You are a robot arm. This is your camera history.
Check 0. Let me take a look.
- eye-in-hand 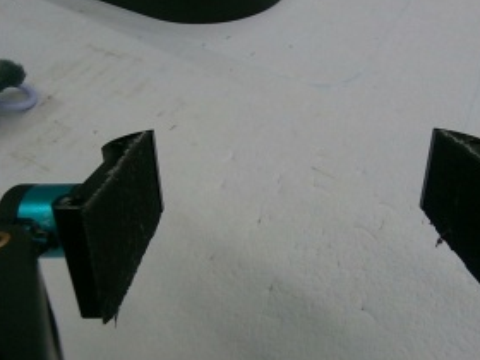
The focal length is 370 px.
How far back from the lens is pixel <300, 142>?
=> 20.5 centimetres.
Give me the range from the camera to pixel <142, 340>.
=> 14.3 centimetres.
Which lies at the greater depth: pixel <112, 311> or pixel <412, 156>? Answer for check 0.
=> Pixel <412, 156>.
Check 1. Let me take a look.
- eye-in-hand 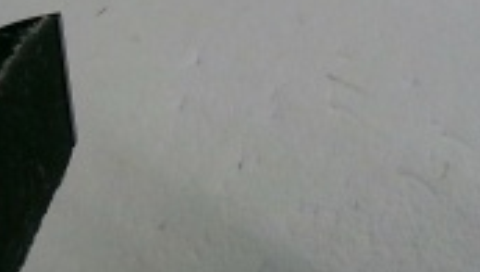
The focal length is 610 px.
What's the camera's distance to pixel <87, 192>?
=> 16.8 centimetres.
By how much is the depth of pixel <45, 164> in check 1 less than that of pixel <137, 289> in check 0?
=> 5.7 centimetres.
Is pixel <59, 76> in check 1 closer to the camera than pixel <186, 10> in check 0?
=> Yes.
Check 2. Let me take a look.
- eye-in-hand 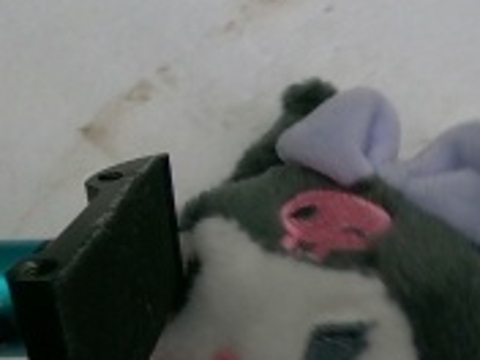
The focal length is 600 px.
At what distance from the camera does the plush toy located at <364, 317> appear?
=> 8.1 centimetres.
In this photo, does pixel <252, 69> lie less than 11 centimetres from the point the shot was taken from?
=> No.
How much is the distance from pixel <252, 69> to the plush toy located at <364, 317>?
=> 10.9 centimetres.
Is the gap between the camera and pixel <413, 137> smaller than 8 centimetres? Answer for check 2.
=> No.
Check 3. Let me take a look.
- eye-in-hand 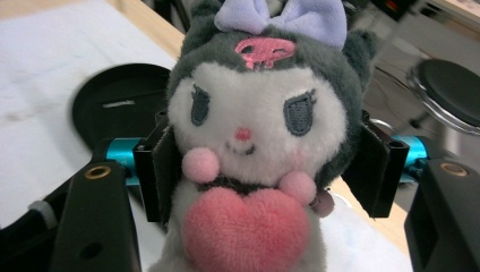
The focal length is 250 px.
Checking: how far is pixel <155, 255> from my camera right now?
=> 25.2 centimetres.
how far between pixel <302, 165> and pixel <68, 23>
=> 48.9 centimetres.
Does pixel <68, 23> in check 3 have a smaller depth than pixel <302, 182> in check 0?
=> No.
